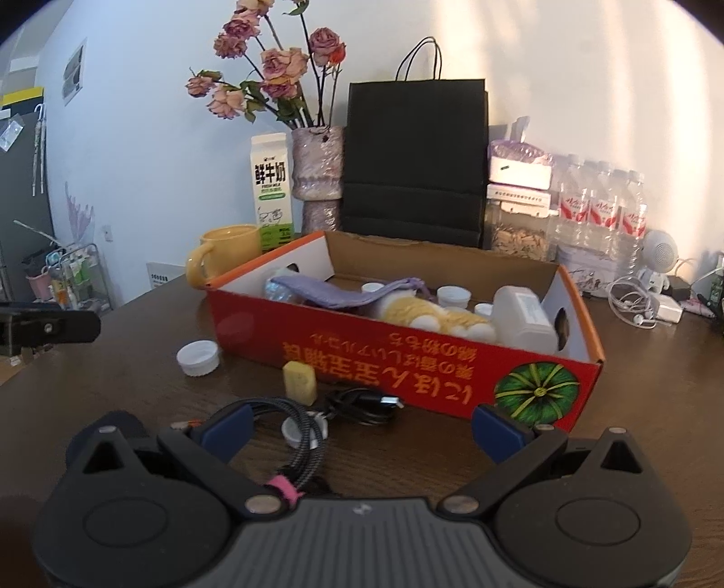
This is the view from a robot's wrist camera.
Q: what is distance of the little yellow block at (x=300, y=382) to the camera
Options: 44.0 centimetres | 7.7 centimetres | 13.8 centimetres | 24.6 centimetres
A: 24.6 centimetres
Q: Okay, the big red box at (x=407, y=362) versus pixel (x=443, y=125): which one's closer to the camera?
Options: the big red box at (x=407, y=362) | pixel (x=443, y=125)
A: the big red box at (x=407, y=362)
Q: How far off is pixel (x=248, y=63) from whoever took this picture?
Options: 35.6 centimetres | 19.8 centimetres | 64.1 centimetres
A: 64.1 centimetres
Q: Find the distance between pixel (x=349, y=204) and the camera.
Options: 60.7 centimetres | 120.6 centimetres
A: 60.7 centimetres
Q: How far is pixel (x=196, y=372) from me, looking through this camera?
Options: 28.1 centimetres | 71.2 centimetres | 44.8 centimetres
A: 28.1 centimetres
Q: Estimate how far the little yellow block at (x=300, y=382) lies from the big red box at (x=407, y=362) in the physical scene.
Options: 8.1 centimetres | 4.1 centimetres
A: 8.1 centimetres
